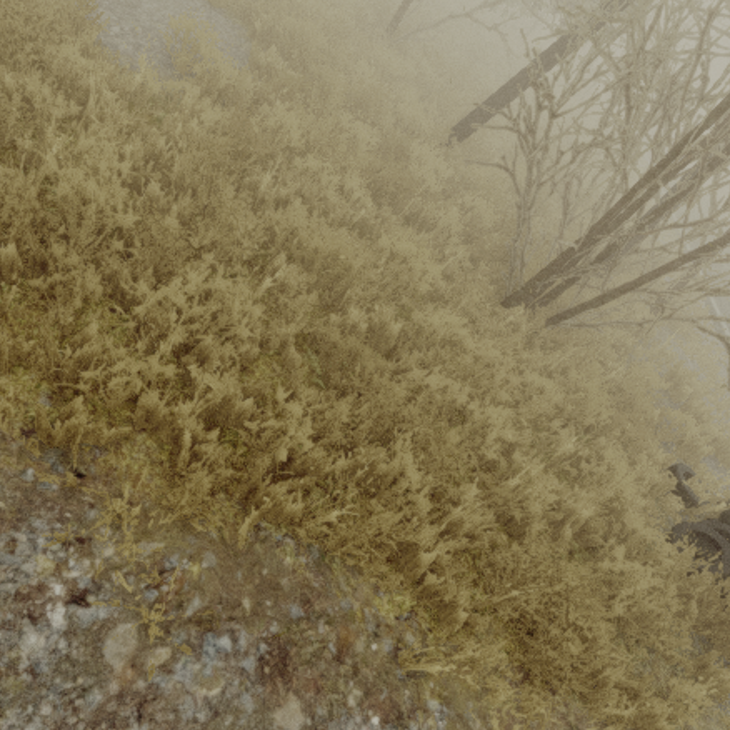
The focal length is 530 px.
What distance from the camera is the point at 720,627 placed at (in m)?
4.74

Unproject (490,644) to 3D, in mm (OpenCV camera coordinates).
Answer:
(897, 1998, 3735)

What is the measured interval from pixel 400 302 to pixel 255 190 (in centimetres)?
177

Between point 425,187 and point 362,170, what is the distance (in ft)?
3.89

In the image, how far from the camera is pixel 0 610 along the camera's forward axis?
2302 millimetres

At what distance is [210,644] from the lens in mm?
2704

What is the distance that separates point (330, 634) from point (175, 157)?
3916mm

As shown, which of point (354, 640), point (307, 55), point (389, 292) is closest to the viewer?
point (354, 640)

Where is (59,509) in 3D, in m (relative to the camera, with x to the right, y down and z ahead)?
(-1.58, 0.75, 2.69)

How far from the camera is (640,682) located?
13.1 feet

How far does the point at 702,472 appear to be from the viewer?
22.7ft

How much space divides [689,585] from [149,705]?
14.6 feet

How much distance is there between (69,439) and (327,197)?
12.0 feet

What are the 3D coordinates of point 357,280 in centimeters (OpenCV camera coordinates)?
(-7, -78, 503)

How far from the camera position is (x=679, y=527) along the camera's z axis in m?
5.47

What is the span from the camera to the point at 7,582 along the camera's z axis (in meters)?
2.38

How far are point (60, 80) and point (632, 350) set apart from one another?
833 centimetres

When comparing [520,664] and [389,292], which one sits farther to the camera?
[389,292]

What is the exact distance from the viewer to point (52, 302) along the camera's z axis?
327 cm

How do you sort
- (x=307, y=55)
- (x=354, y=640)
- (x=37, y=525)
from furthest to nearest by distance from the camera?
(x=307, y=55) → (x=354, y=640) → (x=37, y=525)

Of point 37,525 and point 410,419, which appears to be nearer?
point 37,525

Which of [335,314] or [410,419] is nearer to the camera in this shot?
[410,419]

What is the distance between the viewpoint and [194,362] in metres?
3.46
